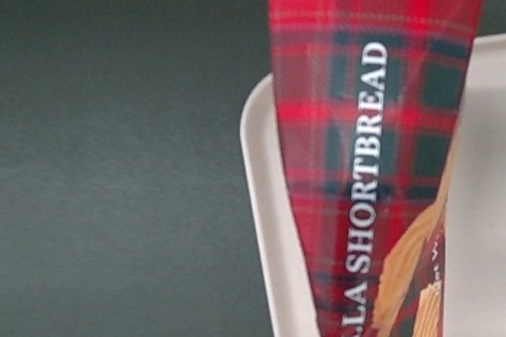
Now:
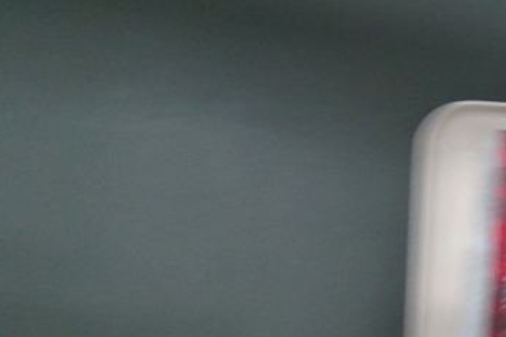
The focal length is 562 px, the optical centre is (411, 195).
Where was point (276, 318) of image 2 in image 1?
out of view
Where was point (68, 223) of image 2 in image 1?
out of view
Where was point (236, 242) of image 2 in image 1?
[24, 327]
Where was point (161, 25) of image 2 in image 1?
out of view
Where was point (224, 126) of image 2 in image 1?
out of view
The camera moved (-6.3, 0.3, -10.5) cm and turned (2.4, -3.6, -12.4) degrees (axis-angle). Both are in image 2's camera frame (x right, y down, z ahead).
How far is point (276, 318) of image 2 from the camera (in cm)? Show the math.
In image 1: out of view, so can't triangulate
Depth ≈ 39.0 cm
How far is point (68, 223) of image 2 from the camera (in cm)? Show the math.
In image 1: out of view, so can't triangulate
Depth ≈ 38.6 cm
